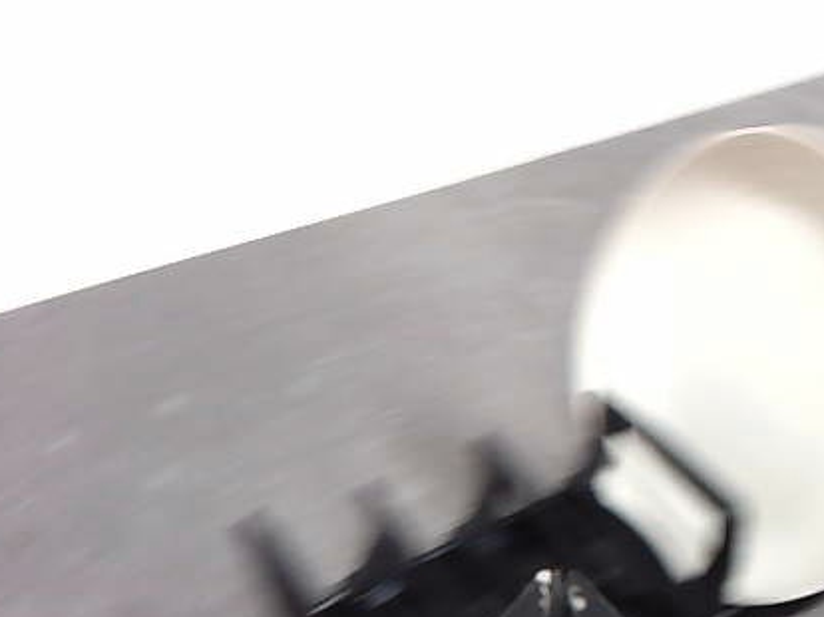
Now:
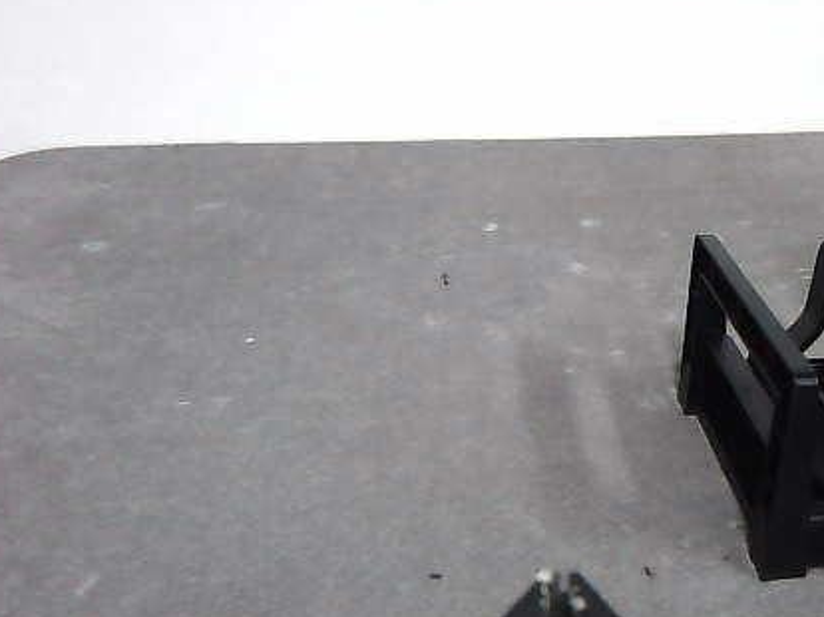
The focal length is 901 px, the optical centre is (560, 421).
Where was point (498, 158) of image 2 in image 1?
[63, 326]
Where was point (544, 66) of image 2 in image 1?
[84, 210]
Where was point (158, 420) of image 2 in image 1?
out of view
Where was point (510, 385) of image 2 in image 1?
out of view
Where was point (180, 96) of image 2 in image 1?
out of view
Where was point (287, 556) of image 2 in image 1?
out of view
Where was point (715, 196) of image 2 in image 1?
[300, 325]
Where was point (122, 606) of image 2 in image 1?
out of view
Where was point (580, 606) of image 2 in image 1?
on the gripper
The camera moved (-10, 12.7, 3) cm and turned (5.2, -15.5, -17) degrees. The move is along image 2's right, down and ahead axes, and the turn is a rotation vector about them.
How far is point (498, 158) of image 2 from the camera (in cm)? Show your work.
In image 1: (63, 326)
Lens distortion: small
With the camera's turn undone = (63, 326) rotated by (-5.2, 15.5, 17) degrees = (377, 320)
Shift in y = 320 − 158 = 162 px
Pixels from centre = 320 − 421 = -101 px
Depth = (focal length × move down − pixels from centre × move ahead) ÷ shift = (901 × 12.7 − (-101) × 3) ÷ 162 = (11442.7 − (-303)) ÷ 162 = 11745.7 ÷ 162 = 72.5 cm
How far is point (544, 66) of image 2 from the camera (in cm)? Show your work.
In image 1: (84, 210)
Lens distortion: small
With the camera's turn undone = (84, 210) rotated by (-5.2, 15.5, 17) degrees = (426, 226)
Shift in y = 226 − 66 = 160 px
Pixels from centre = 226 − 421 = -195 px
Depth = (focal length × move down − pixels from centre × move ahead) ÷ shift = (901 × 12.7 − (-195) × 3) ÷ 160 = (11442.7 − (-585)) ÷ 160 = 12027.7 ÷ 160 = 75.2 cm
